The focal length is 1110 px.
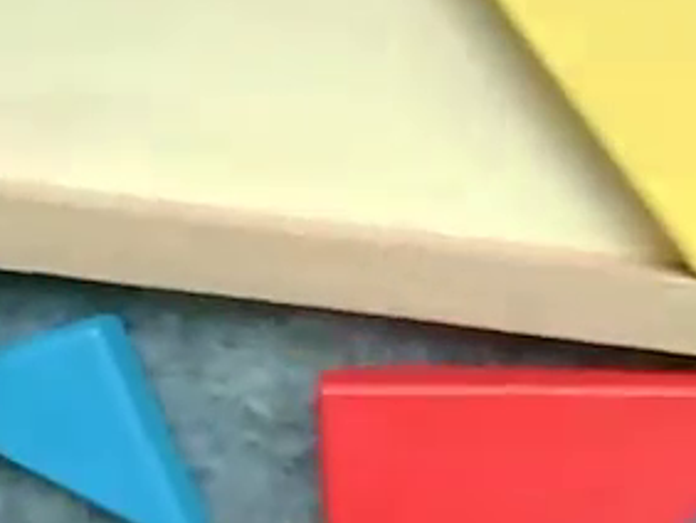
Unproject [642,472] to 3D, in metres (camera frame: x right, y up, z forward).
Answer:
(0.038, -0.027, 0.141)

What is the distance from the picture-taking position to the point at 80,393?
15.0 cm

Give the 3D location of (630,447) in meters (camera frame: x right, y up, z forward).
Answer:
(0.037, -0.024, 0.141)

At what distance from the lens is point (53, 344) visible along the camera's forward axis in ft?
0.490

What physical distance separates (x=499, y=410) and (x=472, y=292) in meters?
0.016

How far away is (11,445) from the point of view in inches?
6.02

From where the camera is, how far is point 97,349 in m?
0.148

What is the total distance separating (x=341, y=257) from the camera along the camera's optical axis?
0.463 feet

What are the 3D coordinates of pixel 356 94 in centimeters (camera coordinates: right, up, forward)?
(0.1, 2.1, 14.3)

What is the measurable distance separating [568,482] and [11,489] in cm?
8.1

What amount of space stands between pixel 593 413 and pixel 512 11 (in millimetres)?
51

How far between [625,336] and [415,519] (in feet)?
0.121

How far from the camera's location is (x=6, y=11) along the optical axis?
0.478 feet

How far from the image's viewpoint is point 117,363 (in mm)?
149

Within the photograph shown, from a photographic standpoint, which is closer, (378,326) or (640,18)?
(640,18)

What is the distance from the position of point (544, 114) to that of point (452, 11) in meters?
0.017

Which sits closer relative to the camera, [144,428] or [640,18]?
[640,18]

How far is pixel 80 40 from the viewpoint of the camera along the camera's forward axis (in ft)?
0.478

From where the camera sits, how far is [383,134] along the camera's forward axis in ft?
0.472

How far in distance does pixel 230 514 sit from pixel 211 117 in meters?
0.057
